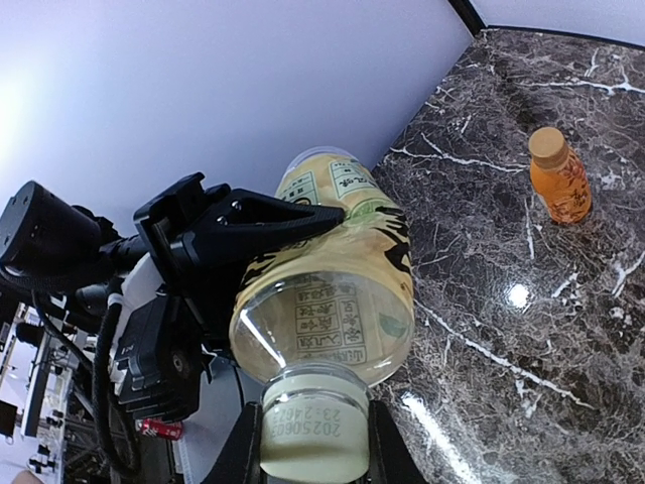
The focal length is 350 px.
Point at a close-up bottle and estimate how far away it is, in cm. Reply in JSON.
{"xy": [324, 322], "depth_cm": 10.9}
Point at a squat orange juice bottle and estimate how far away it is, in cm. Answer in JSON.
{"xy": [558, 176], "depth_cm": 27.7}
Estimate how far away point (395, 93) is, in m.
0.64
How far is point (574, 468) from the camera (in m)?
0.21
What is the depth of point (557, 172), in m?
0.28
